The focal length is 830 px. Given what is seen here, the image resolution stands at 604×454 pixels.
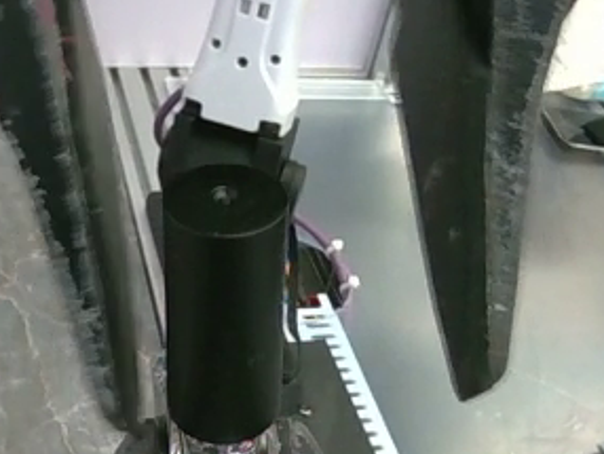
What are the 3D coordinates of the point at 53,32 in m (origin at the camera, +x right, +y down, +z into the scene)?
(-0.029, -0.023, 0.099)

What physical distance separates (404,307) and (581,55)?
17.50 inches

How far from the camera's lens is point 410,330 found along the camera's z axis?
61.0 centimetres

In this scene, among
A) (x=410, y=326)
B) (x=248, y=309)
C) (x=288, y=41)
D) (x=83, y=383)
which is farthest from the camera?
(x=410, y=326)

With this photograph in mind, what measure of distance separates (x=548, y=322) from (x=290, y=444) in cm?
56.0

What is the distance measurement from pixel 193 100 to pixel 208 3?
13.69 inches

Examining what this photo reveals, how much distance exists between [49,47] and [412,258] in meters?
0.59

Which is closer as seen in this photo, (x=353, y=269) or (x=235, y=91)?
(x=235, y=91)

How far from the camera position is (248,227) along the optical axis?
0.311 ft

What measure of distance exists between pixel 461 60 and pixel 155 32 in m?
0.74

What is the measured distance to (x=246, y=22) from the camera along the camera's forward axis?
0.47 metres

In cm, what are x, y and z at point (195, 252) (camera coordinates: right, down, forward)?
(-1.2, 0.3, 9.5)

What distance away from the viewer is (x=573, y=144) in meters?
0.86

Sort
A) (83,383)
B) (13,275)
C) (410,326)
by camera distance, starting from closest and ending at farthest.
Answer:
(83,383), (13,275), (410,326)

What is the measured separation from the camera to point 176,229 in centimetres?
9.5

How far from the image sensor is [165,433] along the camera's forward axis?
0.13 metres

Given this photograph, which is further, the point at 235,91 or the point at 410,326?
the point at 410,326

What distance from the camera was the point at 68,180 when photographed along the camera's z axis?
10.1cm

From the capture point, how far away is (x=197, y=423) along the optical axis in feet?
0.36

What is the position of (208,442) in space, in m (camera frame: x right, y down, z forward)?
(-0.013, 0.030, 0.112)

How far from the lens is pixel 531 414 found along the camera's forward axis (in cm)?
56.7

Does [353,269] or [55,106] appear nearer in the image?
[55,106]

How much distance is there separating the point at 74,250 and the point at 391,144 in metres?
0.72
